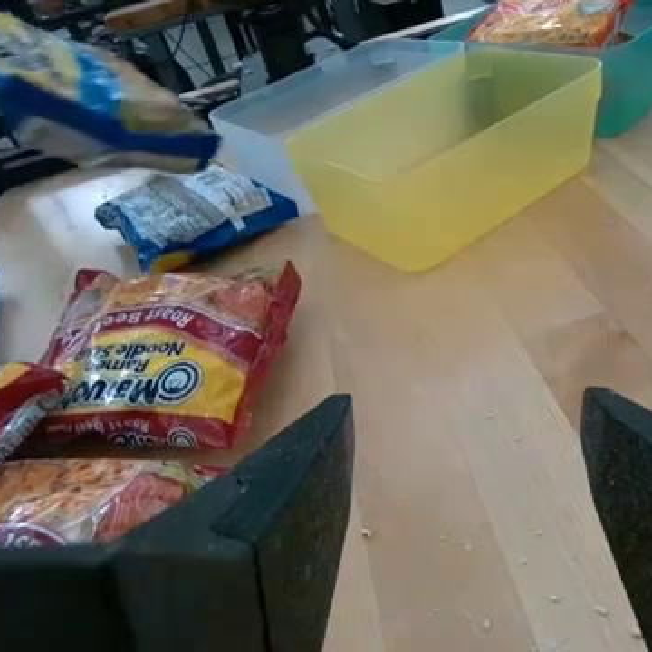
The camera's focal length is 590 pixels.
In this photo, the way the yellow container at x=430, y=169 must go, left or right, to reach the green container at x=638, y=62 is right.
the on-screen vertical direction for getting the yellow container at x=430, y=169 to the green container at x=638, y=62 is up
